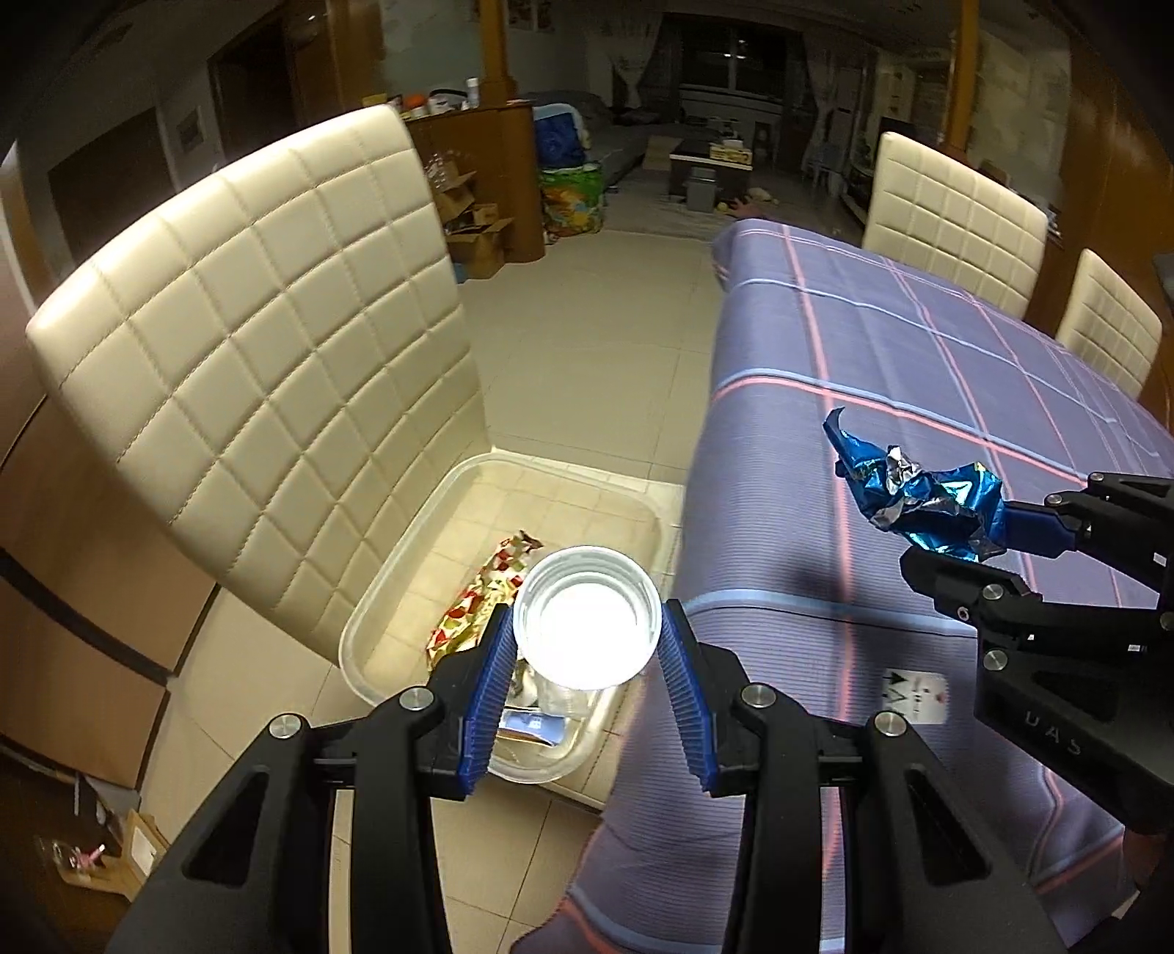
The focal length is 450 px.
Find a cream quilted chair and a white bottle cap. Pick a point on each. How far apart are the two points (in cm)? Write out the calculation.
Cream quilted chair: at (257, 353), depth ≈ 26.2 cm
White bottle cap: at (588, 624), depth ≈ 12.4 cm
Offset across the image ≈ 28.9 cm
Depth offset = 26.2 − 12.4 = 13.8 cm
Total distance = √(offset across the image² + depth offset²) = √(28.9² + 13.8²) = 32.0 cm
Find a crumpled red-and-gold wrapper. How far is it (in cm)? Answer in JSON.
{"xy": [478, 602], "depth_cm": 46.0}
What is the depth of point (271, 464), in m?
0.294
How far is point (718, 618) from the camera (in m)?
0.194
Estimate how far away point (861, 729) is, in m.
0.067
